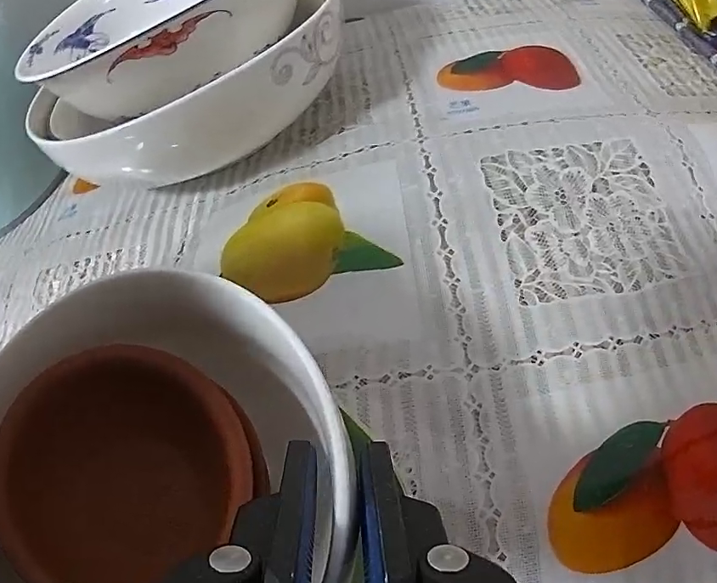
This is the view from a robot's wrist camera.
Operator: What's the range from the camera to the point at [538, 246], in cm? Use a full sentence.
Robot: From where the picture was taken, the point at [538, 246] is about 20.3 centimeters away.
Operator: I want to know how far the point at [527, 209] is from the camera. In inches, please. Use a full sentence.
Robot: The distance between the lens and the point at [527, 209] is 8.5 inches.
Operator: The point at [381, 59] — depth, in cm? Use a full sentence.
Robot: The distance from the camera to the point at [381, 59] is 31.2 centimeters.
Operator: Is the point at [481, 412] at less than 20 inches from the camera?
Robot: yep
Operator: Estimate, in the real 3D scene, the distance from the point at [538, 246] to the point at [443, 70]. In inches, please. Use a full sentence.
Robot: The vector from the point at [538, 246] to the point at [443, 70] has a length of 5.6 inches.
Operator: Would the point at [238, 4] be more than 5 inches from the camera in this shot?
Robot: yep
